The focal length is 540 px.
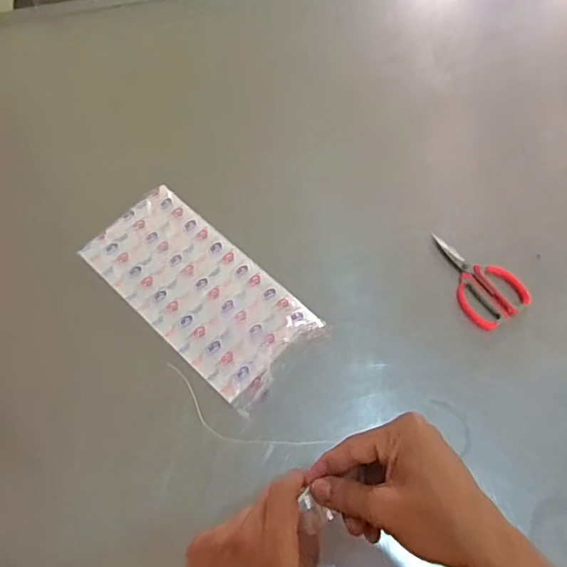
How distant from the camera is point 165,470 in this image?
624mm

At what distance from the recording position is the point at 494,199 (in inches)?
80.97

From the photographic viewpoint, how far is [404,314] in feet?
2.324

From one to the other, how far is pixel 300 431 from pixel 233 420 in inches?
3.16

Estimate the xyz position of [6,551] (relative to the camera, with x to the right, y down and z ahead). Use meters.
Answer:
(-0.311, 0.302, 0.603)

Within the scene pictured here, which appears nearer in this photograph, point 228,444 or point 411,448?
point 411,448

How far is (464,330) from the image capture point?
0.680 meters

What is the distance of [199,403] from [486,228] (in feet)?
5.823

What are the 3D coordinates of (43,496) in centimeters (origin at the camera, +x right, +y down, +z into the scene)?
(-28.2, 25.0, 62.9)

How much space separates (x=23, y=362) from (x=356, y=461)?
0.497 metres

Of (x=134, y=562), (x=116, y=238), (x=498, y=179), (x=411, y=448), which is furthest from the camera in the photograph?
(x=498, y=179)

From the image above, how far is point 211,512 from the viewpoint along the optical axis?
0.593 metres

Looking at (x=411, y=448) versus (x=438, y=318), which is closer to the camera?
(x=411, y=448)

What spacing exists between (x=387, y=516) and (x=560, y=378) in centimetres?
42.5

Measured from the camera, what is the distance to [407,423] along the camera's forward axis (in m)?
0.357

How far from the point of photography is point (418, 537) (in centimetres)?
31.7

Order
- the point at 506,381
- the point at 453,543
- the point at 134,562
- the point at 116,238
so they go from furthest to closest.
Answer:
the point at 116,238 → the point at 506,381 → the point at 134,562 → the point at 453,543

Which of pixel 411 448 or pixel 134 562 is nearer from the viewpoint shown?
pixel 411 448

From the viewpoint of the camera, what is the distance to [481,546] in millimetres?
304

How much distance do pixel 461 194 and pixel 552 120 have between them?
405 millimetres

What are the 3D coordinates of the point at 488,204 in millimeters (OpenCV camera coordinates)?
(790, -304, 2068)

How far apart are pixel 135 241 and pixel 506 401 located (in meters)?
0.523

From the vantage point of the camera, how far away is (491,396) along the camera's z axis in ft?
2.114
